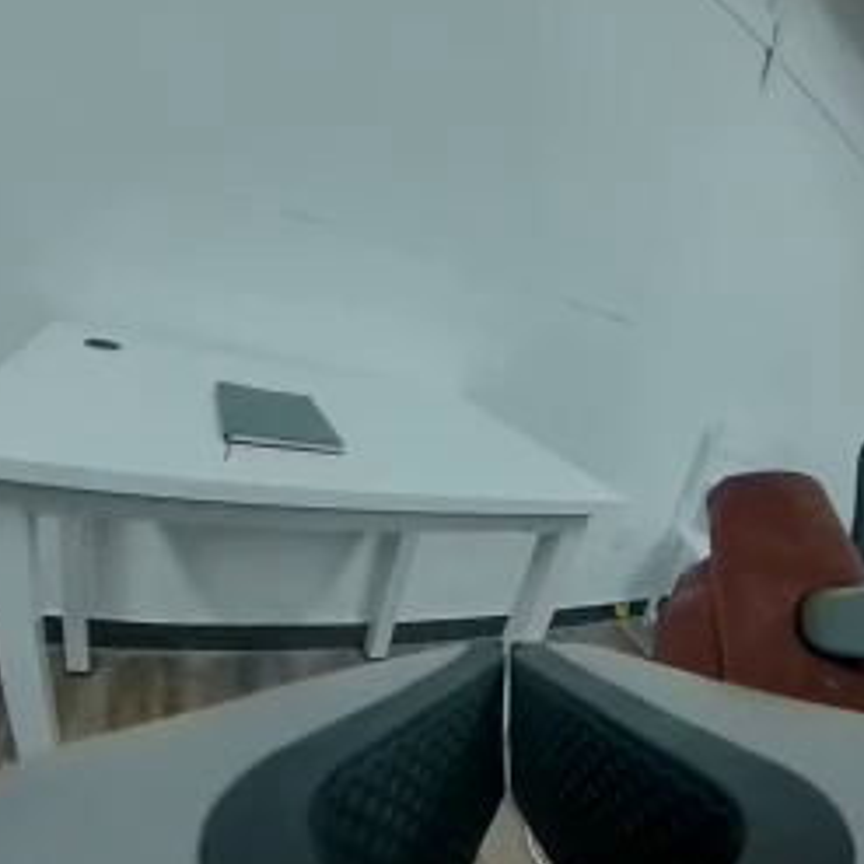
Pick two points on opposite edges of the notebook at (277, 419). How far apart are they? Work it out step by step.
Physical size ≈ 16.2 cm
Opposite edges: (218, 419), (327, 419)
Apparent size = 327 − 218 = 109 px
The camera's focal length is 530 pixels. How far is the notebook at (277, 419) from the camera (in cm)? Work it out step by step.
Depth = focal length × physical size ÷ apparent size = 530 × 16.2 ÷ 109 = 78.8 cm
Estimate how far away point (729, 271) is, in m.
1.938
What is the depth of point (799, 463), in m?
2.646
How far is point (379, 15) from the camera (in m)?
1.050
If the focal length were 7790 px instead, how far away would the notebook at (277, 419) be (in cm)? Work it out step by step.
Depth = focal length × physical size ÷ apparent size = 7790 × 16.2 ÷ 109 = 1157.8 cm
